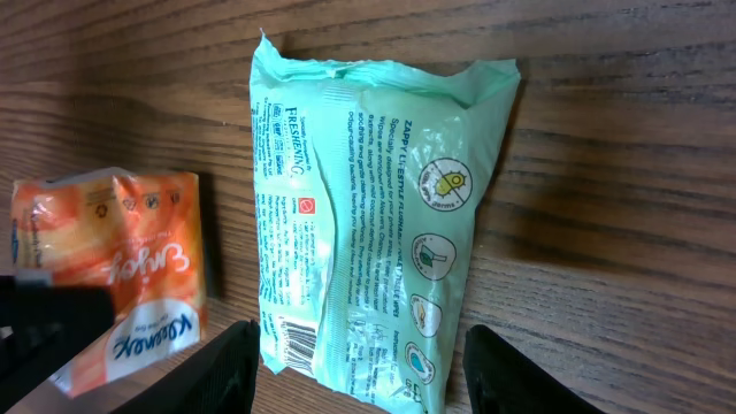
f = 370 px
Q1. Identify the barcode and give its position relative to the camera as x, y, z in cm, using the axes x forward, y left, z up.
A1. [13.7, 2.4, -4.8]

